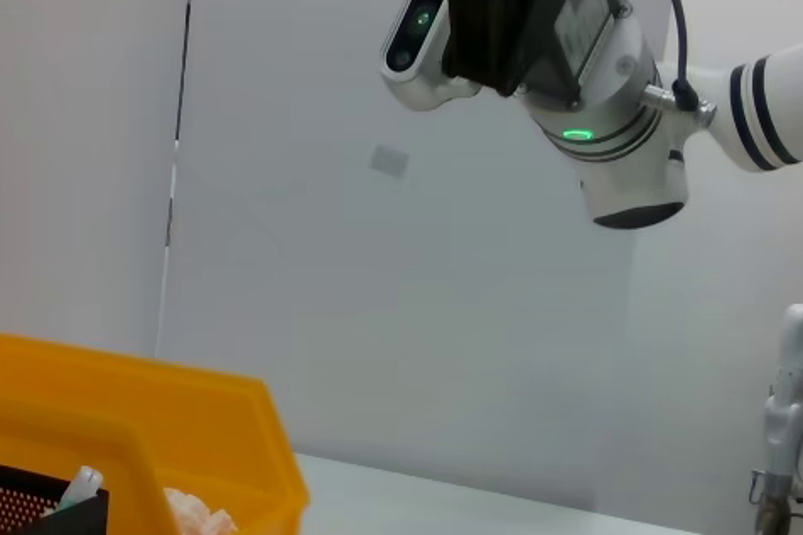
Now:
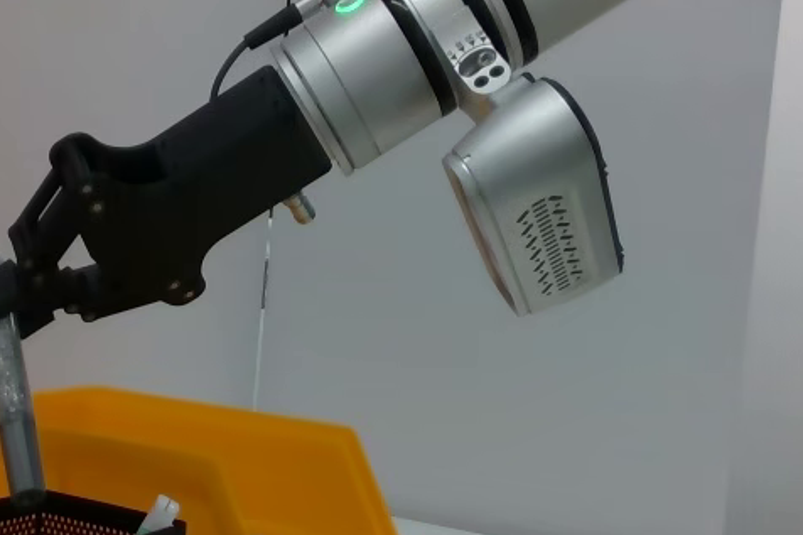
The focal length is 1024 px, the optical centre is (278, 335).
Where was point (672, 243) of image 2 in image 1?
[565, 191]
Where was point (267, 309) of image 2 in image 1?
[171, 247]
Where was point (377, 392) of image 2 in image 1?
[280, 331]
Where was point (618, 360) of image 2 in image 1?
[511, 302]
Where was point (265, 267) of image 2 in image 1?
[170, 205]
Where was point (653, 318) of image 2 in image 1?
[546, 262]
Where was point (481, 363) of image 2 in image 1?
[382, 304]
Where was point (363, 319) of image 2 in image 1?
[268, 259]
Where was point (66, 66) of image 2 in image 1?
out of view
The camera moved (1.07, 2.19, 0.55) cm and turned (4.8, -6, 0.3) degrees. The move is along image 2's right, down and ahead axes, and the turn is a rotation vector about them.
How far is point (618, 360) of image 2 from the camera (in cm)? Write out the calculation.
Match in image 1: (511, 302)
Lens distortion: small
Without the rotation = (511, 302) rotated by (-4.8, 6, -0.3) degrees = (627, 387)
Parallax in y = 387 - 360 = 27 px
Pixels from centre = 387 - 335 = 52 px
Depth = (focal length * move down - pixels from centre * move ahead) / parallax = (1024 * 2.19 - 52 * 0.55) / 27 = (2242.56 - 28.6) / 27 = 2213.96 / 27 = 82.0 cm
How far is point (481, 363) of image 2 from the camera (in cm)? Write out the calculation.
Match in image 1: (382, 304)
Lens distortion: small
Without the rotation = (382, 304) rotated by (-4.8, 6, -0.3) degrees = (492, 389)
Parallax in y = 389 - 363 = 26 px
Pixels from centre = 389 - 335 = 54 px
Depth = (focal length * move down - pixels from centre * move ahead) / parallax = (1024 * 2.19 - 54 * 0.55) / 26 = (2242.56 - 29.7) / 26 = 2212.86 / 26 = 85.1 cm
